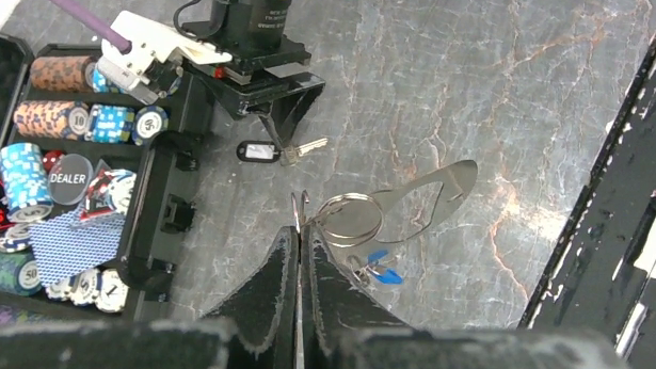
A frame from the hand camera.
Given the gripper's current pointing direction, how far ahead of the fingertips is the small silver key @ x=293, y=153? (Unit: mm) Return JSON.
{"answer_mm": 226}

